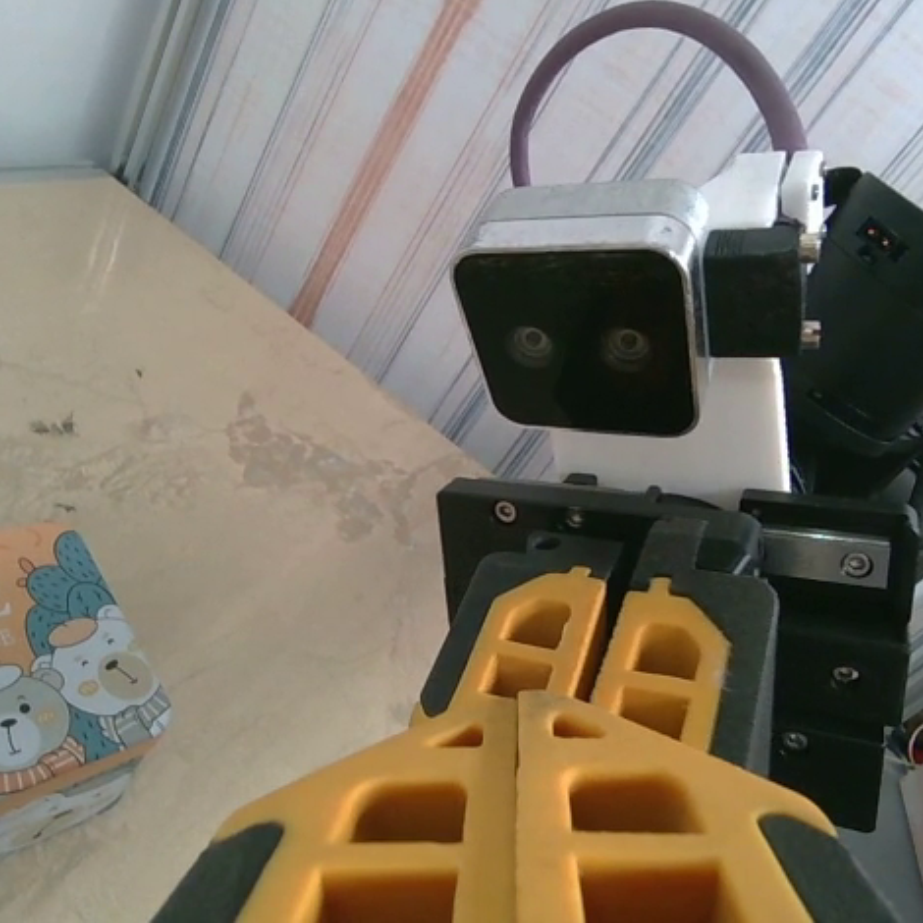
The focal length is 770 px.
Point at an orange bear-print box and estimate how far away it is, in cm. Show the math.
Pixel: (28, 702)
Edge pixels: (28, 527), (28, 843)
Apparent span = 843 - 527 = 316 px
Physical span: about 14.3 cm
Distance from the camera = focal length * physical span / apparent span = 770 * 14.3 / 316 = 34.8 cm
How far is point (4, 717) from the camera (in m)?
0.31
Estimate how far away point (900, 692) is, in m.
0.15
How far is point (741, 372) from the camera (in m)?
0.15
